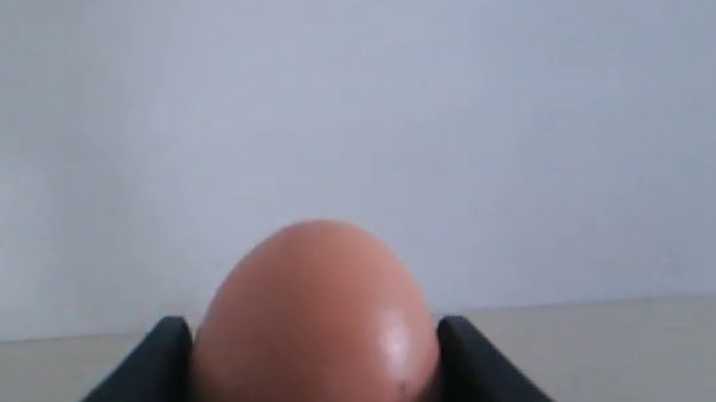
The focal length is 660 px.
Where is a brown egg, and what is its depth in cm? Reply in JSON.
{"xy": [314, 373], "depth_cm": 9.1}
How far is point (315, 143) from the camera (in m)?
0.540
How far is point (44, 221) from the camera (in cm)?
56.6
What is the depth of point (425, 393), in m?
0.098
